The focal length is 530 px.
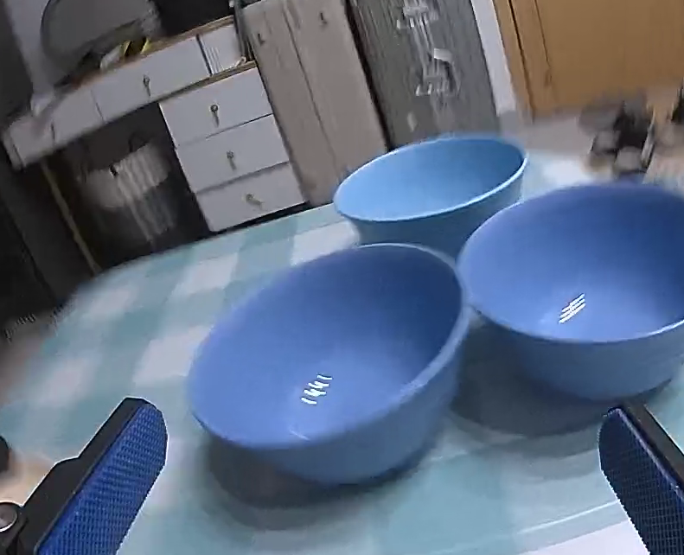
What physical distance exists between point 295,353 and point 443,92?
1.304 meters

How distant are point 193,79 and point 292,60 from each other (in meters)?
0.316

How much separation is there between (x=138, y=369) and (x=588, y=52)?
206.5 centimetres

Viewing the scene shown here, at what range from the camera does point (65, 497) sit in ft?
0.243

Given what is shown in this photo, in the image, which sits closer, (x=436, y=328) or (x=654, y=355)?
(x=654, y=355)

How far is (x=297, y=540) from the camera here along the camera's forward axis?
0.901ft

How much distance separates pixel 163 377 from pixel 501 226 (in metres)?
0.320

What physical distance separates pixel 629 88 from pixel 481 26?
0.710 metres

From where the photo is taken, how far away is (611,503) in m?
0.227

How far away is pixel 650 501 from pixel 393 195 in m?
0.442

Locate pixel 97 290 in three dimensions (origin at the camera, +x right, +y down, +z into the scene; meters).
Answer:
(-0.340, 0.019, 0.683)

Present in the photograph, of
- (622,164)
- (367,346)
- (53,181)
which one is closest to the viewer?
(367,346)

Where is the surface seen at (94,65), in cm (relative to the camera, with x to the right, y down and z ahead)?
(-83.6, -69.2, 153.0)

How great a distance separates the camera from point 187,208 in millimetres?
1837

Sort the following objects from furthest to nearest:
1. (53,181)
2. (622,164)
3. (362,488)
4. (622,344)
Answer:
(53,181) → (622,164) → (362,488) → (622,344)

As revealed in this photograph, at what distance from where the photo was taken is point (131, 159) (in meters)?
1.635

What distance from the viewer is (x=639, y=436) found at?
0.286 ft

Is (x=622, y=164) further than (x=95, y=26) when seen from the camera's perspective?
No

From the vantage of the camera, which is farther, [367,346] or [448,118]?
[448,118]

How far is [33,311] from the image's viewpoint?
1.891 m

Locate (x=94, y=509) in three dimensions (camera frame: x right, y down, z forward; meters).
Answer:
(-0.043, 0.040, 0.079)

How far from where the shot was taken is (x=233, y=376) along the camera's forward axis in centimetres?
33.0

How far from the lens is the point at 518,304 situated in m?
0.339
